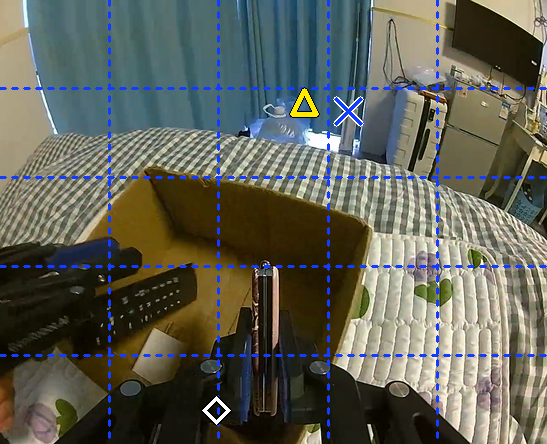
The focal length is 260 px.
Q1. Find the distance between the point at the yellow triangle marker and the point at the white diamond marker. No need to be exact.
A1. about 7 feet

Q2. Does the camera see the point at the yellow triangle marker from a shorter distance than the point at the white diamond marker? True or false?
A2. false

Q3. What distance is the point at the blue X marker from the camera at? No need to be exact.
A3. about 6 feet

